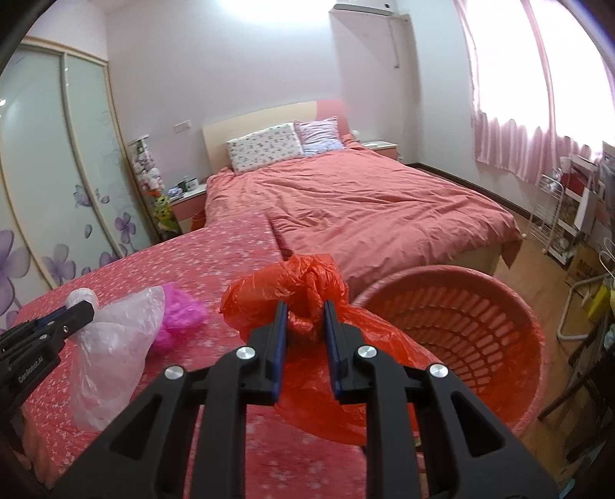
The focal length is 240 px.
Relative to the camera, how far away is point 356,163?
1730mm

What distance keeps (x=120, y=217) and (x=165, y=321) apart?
2.053 meters

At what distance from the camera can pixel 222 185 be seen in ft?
6.004

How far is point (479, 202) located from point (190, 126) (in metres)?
2.499

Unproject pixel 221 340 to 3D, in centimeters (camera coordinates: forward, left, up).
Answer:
(26.2, 10.3, -10.9)

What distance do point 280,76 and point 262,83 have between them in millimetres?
206

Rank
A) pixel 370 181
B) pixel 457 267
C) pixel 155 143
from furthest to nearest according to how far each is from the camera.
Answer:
pixel 155 143 > pixel 370 181 > pixel 457 267

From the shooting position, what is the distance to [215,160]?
2.122 meters

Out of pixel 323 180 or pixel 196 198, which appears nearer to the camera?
pixel 323 180

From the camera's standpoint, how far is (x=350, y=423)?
0.302 ft

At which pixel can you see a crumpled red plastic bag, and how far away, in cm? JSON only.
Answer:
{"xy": [307, 284], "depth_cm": 12.6}

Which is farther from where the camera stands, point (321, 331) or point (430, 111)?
point (430, 111)

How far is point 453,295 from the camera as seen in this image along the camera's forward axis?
12.44 inches

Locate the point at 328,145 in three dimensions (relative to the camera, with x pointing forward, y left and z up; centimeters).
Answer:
(217.0, -21.9, 105.2)

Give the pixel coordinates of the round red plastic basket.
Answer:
(530,326)

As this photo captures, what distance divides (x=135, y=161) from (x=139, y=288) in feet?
7.065

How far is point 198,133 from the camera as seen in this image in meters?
2.019

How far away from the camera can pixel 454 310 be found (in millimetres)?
326

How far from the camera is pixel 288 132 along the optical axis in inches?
82.28
